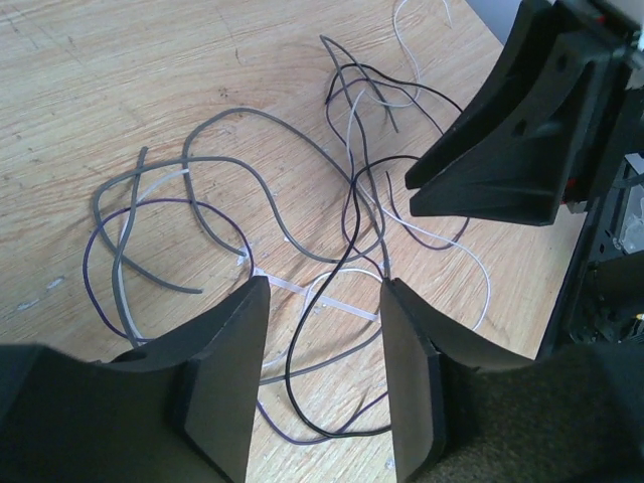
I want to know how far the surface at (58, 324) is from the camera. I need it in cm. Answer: 20.0 centimetres
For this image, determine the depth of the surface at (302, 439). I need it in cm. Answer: 23.7 centimetres
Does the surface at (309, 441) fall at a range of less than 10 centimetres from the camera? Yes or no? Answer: No
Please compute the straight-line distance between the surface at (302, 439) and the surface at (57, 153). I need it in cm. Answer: 22.3 centimetres
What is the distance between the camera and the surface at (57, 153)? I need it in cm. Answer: 22.9 centimetres
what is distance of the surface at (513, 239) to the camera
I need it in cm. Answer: 41.1 centimetres
